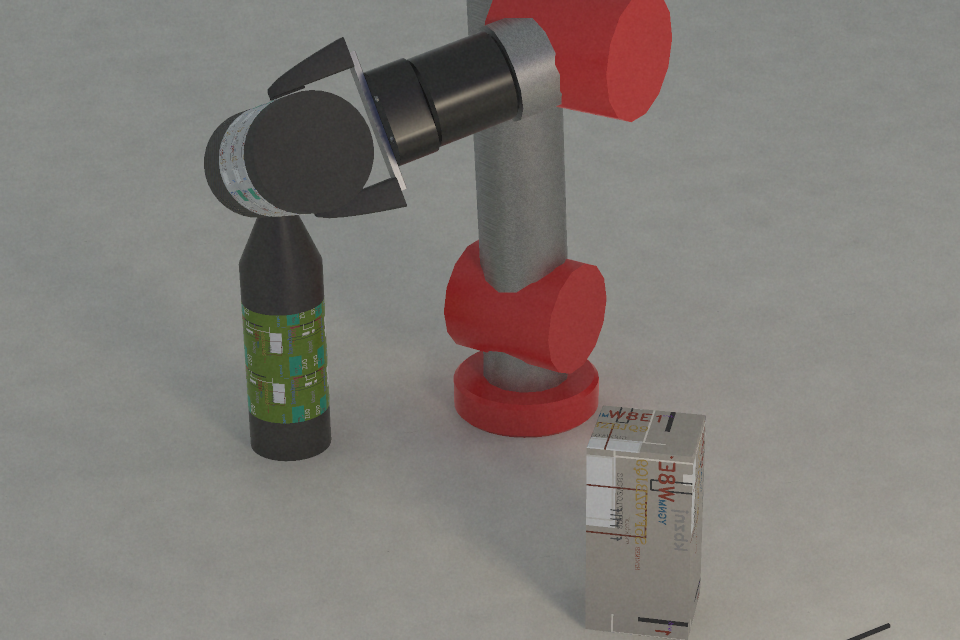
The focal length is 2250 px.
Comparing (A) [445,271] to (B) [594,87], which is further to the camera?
(A) [445,271]

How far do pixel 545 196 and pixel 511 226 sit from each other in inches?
1.64

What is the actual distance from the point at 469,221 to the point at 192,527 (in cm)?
71.9

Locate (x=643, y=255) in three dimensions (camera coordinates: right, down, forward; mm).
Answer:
(182, -72, 2502)

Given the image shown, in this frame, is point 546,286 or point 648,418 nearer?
point 648,418

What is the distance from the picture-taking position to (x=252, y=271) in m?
2.019

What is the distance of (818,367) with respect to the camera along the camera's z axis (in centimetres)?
224.9

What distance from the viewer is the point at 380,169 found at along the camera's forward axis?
274.5cm

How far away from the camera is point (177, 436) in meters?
2.139

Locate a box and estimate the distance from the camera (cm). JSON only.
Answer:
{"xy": [644, 521], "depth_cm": 177.5}

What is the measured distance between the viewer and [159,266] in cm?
249.4

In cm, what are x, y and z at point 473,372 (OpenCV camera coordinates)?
(-0.6, 5.1, 217.3)

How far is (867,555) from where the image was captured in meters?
1.928

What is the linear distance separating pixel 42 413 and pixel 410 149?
0.603 metres

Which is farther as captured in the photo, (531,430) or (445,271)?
(445,271)

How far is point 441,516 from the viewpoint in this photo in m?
1.998

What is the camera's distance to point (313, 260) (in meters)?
2.029

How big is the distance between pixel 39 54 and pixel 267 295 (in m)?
1.261
